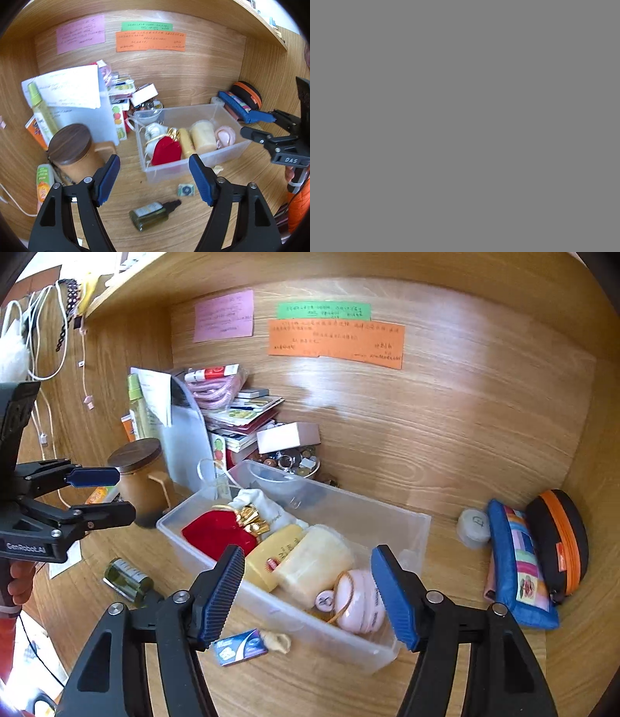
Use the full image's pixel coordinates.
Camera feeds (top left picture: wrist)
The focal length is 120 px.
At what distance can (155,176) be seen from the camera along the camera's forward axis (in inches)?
7.91

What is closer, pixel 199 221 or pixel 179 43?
pixel 199 221

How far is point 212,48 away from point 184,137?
33.8cm

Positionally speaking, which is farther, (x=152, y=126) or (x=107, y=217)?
(x=152, y=126)

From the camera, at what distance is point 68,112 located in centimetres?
21.2

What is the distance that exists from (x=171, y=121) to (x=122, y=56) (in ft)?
0.758

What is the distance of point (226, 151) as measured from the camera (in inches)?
8.14

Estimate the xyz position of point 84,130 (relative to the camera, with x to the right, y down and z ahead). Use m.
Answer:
(-0.120, 0.008, 0.176)

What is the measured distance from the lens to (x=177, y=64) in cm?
34.1

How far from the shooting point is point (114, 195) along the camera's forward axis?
19.9 centimetres

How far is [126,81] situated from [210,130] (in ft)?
0.759

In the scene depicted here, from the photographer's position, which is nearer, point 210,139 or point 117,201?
point 117,201

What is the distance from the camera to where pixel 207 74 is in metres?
0.392

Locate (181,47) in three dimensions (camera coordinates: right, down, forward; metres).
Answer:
(0.083, -0.242, 0.307)

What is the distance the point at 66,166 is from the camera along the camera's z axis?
0.134m

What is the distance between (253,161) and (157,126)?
30.0 cm

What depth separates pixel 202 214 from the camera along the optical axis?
0.168 metres
